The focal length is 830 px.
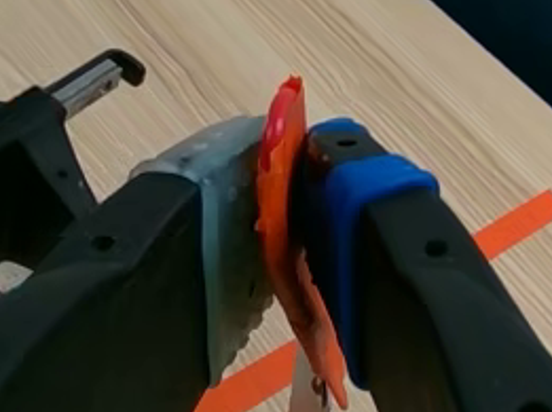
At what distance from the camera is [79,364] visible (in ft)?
0.26

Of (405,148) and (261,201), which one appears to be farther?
(405,148)

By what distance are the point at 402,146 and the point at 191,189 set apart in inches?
17.60

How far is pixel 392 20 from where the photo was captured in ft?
2.03

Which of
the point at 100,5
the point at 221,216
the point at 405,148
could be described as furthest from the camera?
the point at 100,5

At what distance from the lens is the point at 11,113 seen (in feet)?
0.87

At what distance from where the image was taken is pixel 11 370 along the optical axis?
0.07 meters

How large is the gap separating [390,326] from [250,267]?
0.03 metres

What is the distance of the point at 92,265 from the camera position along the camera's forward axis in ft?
0.28

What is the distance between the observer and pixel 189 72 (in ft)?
1.82

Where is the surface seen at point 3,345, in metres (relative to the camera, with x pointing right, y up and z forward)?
(-0.022, -0.011, 0.073)

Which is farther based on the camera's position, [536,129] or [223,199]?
[536,129]

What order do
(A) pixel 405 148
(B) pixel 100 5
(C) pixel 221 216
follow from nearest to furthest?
(C) pixel 221 216 → (A) pixel 405 148 → (B) pixel 100 5

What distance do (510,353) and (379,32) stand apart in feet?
1.83

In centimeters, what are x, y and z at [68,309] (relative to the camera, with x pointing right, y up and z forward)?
(-1.8, -0.9, 7.8)

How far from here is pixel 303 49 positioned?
584mm

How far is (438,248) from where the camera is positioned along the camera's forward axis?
92 mm

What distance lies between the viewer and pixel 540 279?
1.600ft

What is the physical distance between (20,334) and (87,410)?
13 mm

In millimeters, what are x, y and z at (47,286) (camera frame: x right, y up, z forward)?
(-21, -7, 82)

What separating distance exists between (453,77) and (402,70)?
0.125 ft

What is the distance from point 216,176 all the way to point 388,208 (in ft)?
0.08
